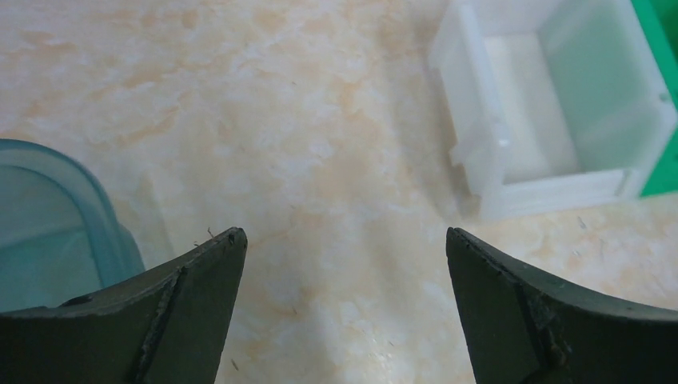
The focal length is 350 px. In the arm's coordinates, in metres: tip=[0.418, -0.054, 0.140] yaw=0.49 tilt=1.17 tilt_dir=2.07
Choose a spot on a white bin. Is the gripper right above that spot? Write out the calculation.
White bin: at (564, 110)
Spot straight below the gripper: (349, 264)
Error right in the picture ≈ 0.185 m
Error up in the picture ≈ 0.130 m
Picture right, in the arm's axes = (cos(yaw), sin(yaw)) = (cos(0.49), sin(0.49)) = (0.882, 0.471)
Picture up, in the arm's axes = (-sin(yaw), cos(yaw)) = (-0.471, 0.882)
Move = error right × picture right + error up × picture up = 0.185 × (0.882, 0.471) + 0.130 × (-0.471, 0.882) = (0.102, 0.202) m
Goal = tip + move = (0.418, -0.054) + (0.102, 0.202) = (0.520, 0.148) m
Length of the move = √(0.102² + 0.202²) = 0.226 m
Lined up (within 0.02 m)? 0.226 ≥ 0.02, so no
